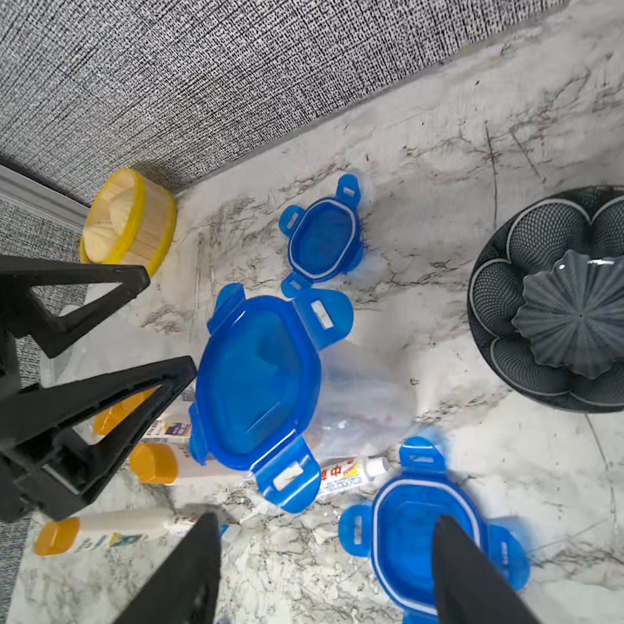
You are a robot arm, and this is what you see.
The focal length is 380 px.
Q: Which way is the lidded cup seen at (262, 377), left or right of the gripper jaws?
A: Left
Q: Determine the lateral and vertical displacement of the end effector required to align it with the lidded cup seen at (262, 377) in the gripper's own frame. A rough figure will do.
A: 1 inch to the left, 1 inch down
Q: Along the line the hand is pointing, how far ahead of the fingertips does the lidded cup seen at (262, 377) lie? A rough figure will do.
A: 4 inches
